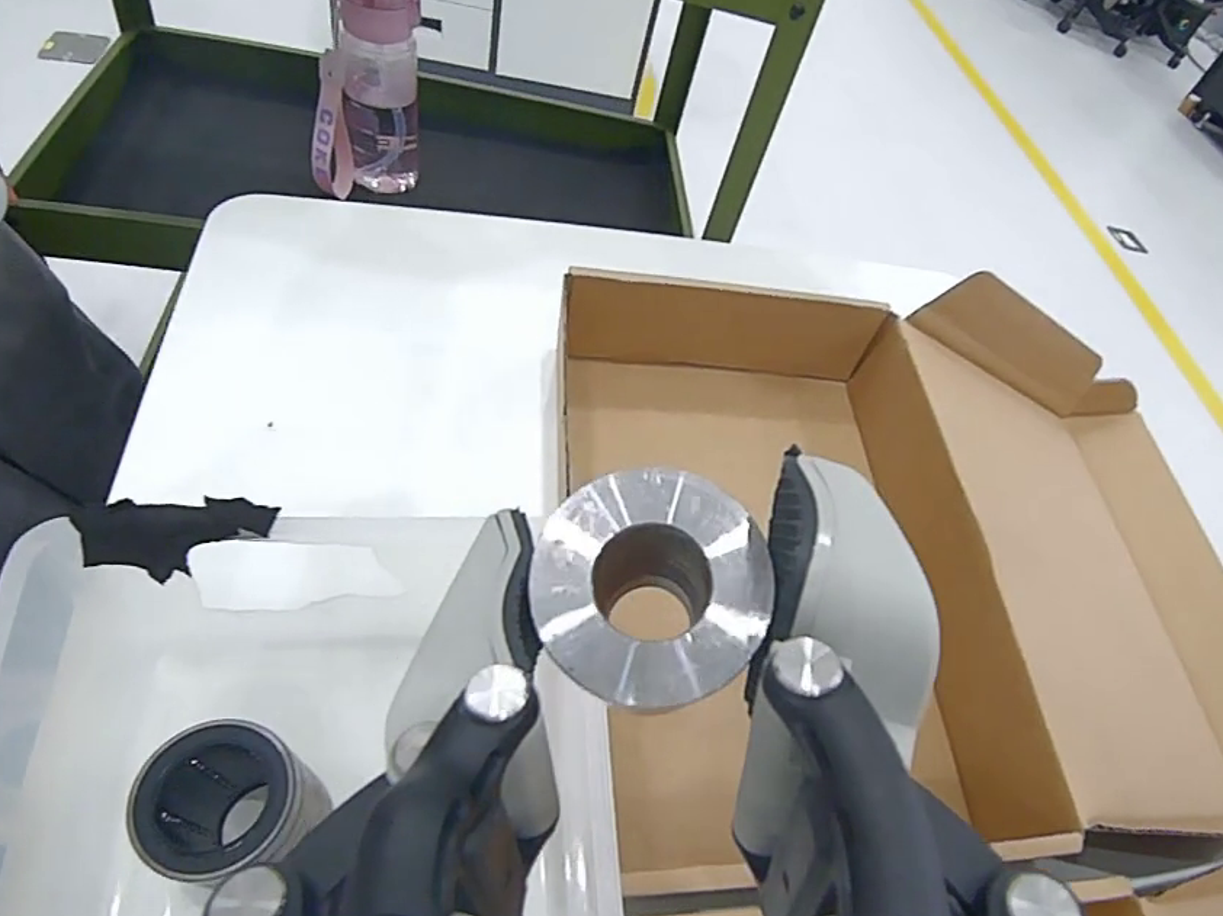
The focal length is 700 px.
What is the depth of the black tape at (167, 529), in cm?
23.2
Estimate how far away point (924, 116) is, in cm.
222.5
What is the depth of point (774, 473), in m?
0.435
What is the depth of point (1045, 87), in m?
2.698
